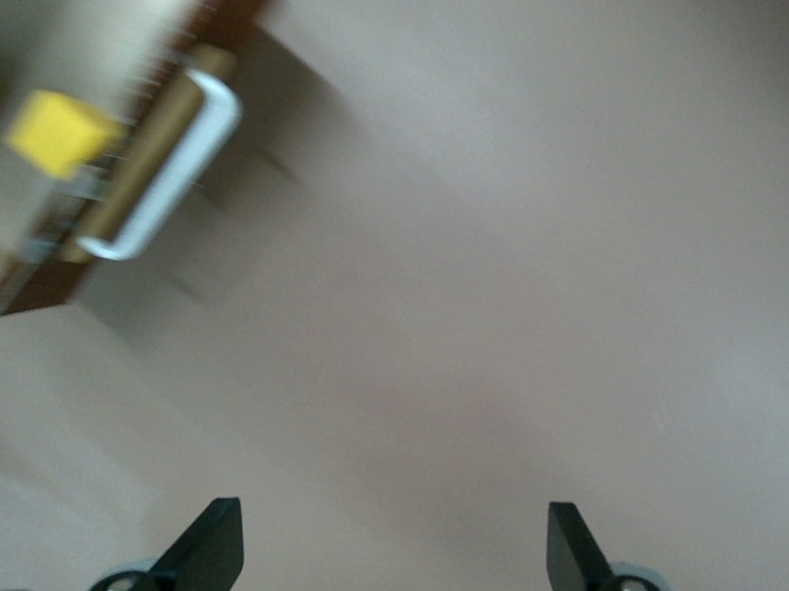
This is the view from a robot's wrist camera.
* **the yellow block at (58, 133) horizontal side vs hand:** left
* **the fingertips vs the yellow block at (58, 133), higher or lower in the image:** lower
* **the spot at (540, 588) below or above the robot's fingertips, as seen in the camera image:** below
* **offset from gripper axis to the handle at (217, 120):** 14.3 centimetres to the left and 18.2 centimetres up
